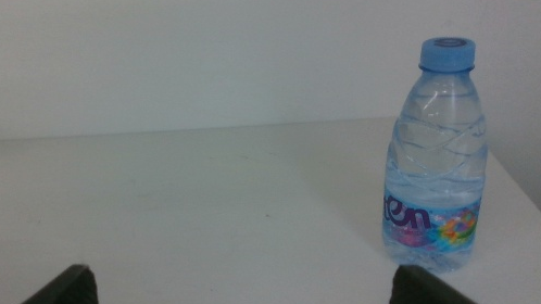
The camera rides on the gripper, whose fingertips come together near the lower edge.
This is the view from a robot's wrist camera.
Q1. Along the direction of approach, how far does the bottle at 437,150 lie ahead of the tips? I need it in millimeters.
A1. around 202 mm

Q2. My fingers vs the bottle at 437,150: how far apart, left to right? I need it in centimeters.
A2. right by 13.4 cm

